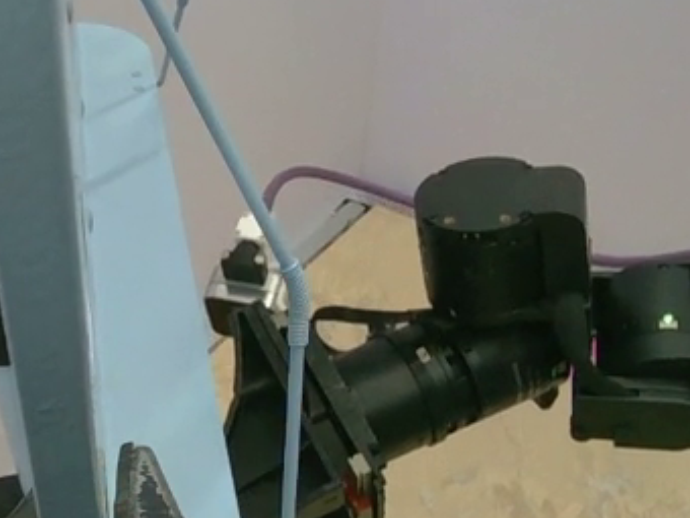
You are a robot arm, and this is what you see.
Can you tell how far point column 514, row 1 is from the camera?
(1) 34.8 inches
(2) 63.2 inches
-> (1)
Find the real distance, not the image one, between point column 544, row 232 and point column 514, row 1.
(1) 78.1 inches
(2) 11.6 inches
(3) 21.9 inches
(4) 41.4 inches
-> (3)
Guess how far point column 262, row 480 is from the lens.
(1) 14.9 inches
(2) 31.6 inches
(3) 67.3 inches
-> (1)
